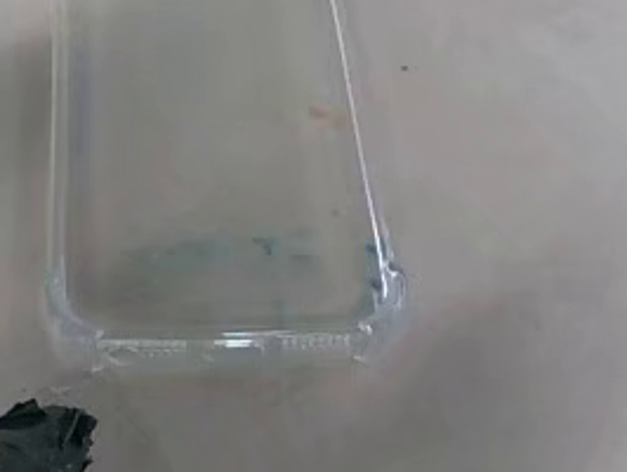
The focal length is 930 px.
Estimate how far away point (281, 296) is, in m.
0.159
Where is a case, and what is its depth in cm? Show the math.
Position in the image: (218, 225)
Endpoints: (55, 115), (354, 115)
Size in pixels = 354 − 55 = 299 px
Actual size ≈ 5.7 cm
Depth = focal length × actual size ÷ size in pixels = 930 × 5.7 ÷ 299 = 17.7 cm
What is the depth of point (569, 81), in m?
0.195
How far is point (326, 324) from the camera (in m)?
0.158
